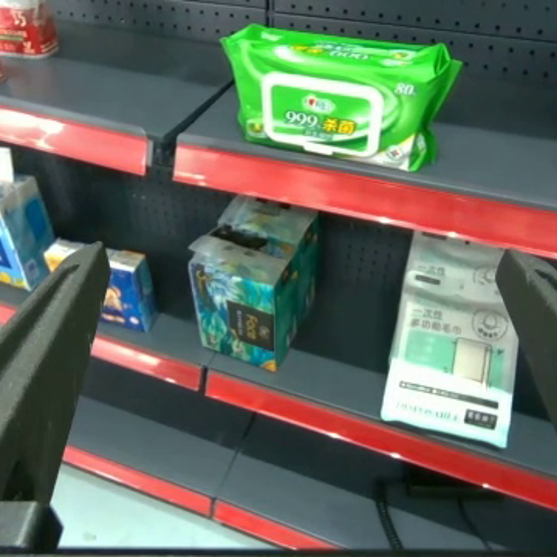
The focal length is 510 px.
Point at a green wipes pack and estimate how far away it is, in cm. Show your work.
Location: (339, 93)
Edge pixels: (235, 88), (439, 109)
Span in pixels = √((439 - 235)² + (109 - 88)²) = 205 px
Physical span ≈ 18.9 cm
Depth = focal length · physical span / span in pixels = 510 · 18.9 / 205 = 47.0 cm
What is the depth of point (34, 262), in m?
0.875
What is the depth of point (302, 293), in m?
0.800
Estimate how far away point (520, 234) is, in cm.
45.9
